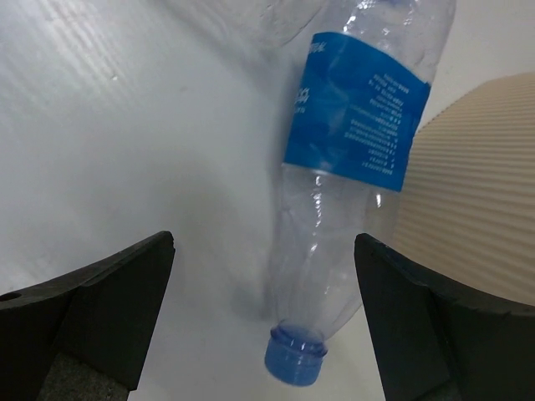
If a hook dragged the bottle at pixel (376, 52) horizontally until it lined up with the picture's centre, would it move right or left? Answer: left
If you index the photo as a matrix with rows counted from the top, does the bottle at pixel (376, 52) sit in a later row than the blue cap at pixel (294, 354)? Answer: no
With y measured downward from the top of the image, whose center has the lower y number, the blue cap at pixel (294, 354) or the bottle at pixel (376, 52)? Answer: the bottle
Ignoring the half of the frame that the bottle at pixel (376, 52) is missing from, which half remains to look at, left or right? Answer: right
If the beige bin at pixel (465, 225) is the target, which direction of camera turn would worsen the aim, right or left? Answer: left
